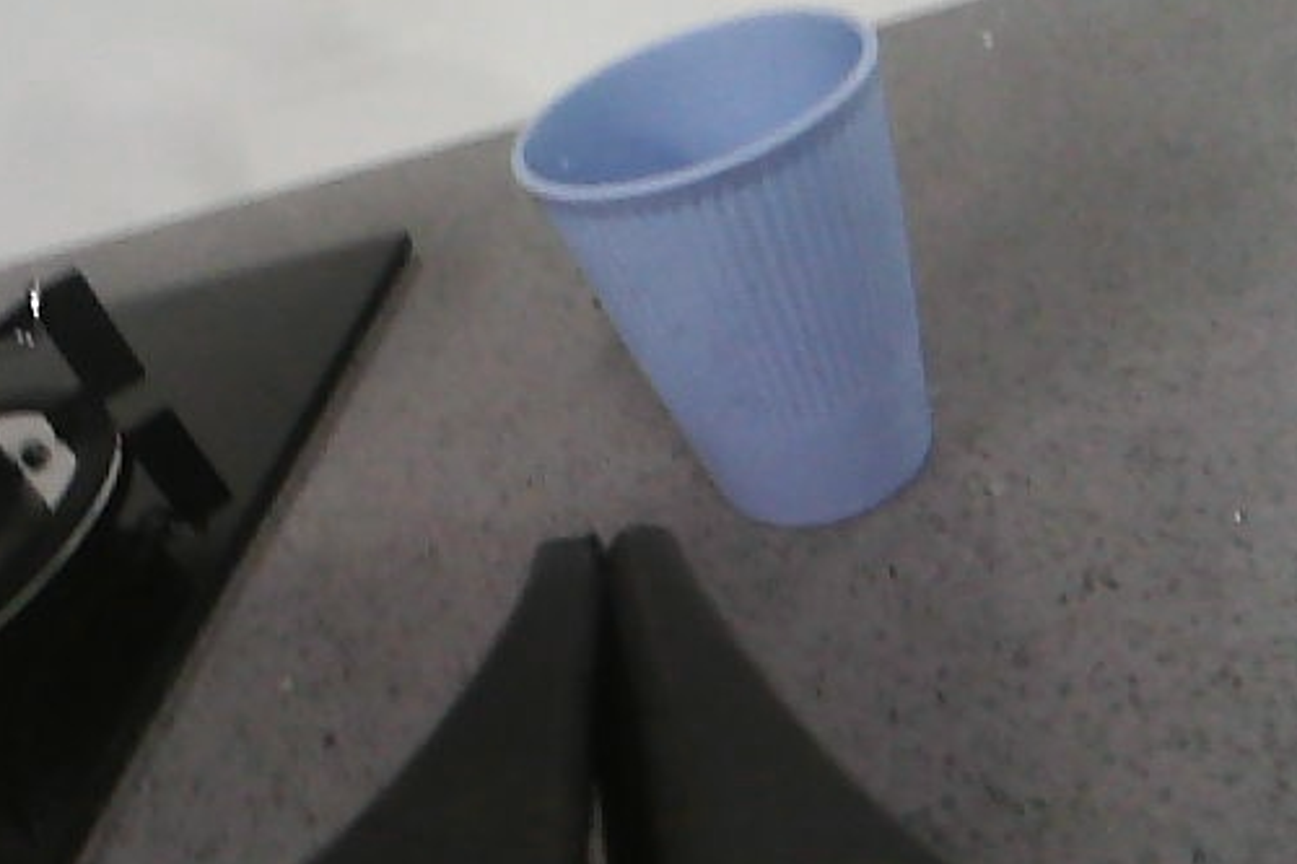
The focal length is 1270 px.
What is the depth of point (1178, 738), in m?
0.228
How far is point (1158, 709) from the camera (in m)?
0.235
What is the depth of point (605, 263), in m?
0.260
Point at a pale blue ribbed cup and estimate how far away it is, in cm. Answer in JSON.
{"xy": [717, 177], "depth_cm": 23.6}
